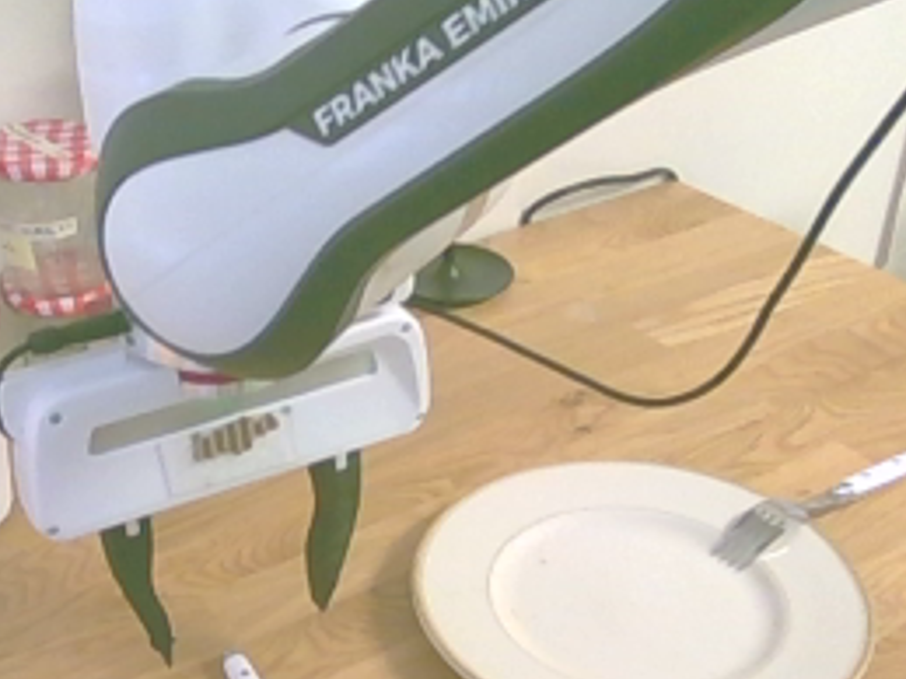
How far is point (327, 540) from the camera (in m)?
0.69
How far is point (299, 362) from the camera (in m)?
0.45
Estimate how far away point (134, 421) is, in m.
0.60
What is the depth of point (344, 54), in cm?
37.8
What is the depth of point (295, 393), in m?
0.63
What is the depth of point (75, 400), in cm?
58.1
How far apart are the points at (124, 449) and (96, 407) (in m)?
0.03
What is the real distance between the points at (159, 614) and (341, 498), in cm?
10.6
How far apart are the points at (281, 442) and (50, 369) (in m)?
0.12
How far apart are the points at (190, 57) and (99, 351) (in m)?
0.14
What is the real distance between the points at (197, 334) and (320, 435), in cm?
21.3
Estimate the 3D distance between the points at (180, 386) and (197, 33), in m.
0.15
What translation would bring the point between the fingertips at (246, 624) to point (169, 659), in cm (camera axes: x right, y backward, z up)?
-3.7, 2.5, -1.6
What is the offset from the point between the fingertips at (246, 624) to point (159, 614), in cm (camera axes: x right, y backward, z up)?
-4.1, 4.3, 0.8
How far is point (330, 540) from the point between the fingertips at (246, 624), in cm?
6.4
